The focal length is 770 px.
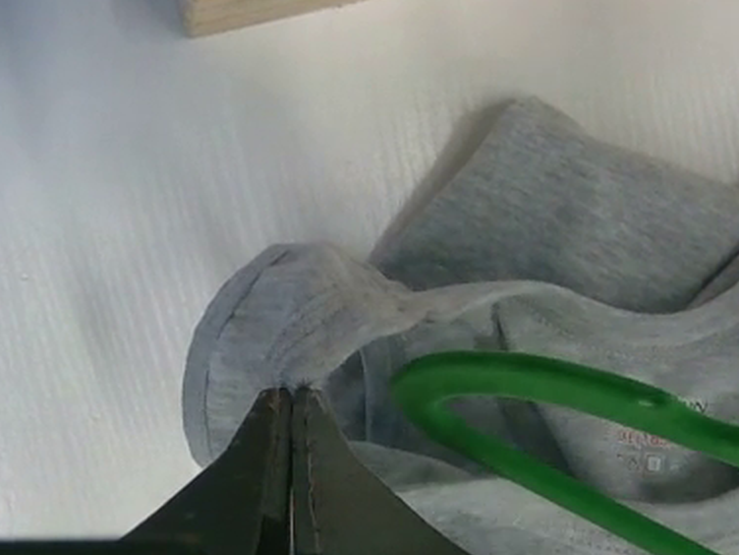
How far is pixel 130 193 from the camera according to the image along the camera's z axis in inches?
9.51

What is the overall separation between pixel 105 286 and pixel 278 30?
0.10 meters

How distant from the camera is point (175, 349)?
249 millimetres

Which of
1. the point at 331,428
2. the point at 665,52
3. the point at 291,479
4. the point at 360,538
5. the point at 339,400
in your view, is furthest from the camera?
the point at 665,52

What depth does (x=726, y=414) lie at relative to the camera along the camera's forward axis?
240mm

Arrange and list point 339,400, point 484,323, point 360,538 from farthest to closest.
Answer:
point 484,323, point 339,400, point 360,538

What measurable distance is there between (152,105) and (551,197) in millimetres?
130

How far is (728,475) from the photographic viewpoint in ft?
0.77

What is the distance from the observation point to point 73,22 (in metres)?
0.23

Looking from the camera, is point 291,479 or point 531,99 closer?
point 291,479

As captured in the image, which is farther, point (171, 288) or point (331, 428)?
point (171, 288)

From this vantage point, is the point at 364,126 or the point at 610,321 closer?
the point at 610,321

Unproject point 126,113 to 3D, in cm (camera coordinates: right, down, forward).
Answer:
(-7.7, -5.2, 23.9)

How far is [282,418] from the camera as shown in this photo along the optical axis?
123 millimetres

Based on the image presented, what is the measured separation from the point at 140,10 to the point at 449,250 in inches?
4.89

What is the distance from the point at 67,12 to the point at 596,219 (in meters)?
0.18

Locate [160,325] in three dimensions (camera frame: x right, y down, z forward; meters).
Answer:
(-0.069, 0.016, 0.248)

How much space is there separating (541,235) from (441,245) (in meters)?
0.03

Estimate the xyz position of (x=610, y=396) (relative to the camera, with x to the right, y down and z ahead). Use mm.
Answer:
(51, 26, 169)

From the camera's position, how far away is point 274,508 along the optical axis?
87 mm

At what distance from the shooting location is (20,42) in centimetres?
22.9

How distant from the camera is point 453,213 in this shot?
25.4cm

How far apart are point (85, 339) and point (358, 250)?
0.312 feet
